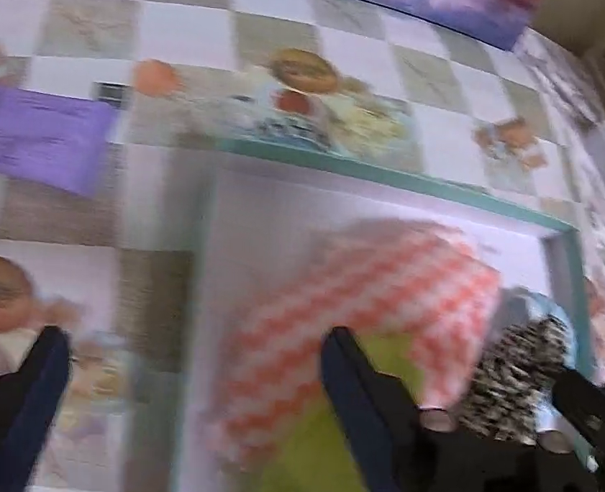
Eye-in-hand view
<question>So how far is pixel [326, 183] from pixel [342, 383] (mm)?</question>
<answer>Close to 167 mm.</answer>
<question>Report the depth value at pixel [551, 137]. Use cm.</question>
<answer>About 39.6 cm from the camera.</answer>
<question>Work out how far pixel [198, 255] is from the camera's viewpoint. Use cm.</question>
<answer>Its depth is about 22.3 cm.</answer>
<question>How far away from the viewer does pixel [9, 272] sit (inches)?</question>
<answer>Depth: 7.2 in.</answer>
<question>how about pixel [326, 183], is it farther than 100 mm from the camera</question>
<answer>yes</answer>
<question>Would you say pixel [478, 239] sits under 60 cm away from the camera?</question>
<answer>yes</answer>
